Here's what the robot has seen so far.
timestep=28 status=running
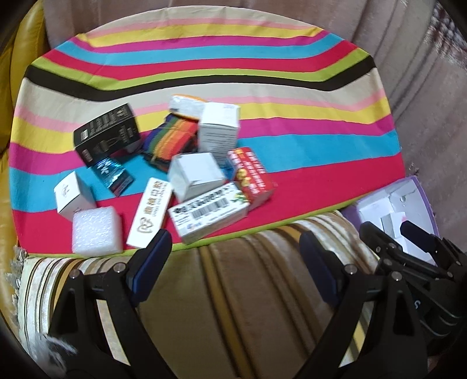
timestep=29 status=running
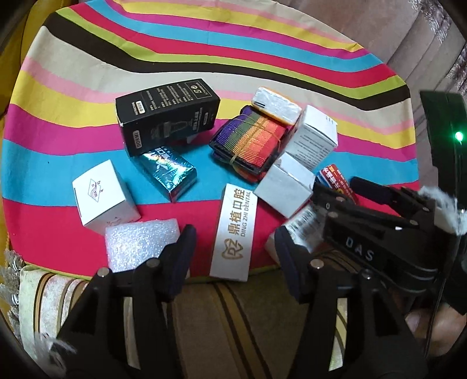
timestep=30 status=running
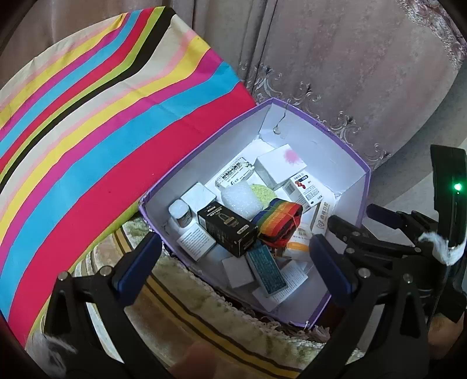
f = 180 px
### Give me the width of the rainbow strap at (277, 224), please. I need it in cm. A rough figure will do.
5 centimeters.

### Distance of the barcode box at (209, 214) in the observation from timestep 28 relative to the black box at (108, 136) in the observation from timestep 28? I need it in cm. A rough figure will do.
16 centimeters.

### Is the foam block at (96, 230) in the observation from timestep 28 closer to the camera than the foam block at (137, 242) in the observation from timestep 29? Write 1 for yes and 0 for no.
0

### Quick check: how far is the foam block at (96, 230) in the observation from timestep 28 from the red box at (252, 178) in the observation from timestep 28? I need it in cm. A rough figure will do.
17 centimeters.

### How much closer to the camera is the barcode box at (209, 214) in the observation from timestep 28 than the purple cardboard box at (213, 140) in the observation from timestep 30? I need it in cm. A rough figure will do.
7 centimeters.

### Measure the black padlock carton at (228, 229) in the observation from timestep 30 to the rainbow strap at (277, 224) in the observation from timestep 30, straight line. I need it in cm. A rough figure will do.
6 centimeters.

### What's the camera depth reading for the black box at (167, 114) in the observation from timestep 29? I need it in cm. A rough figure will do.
14 centimeters.

